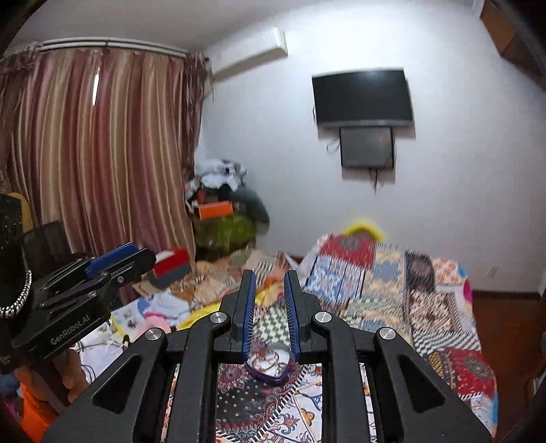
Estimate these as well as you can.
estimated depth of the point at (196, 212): 5.8 ft
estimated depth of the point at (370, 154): 4.2 ft
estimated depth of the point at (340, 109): 4.3 ft
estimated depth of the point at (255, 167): 6.3 ft
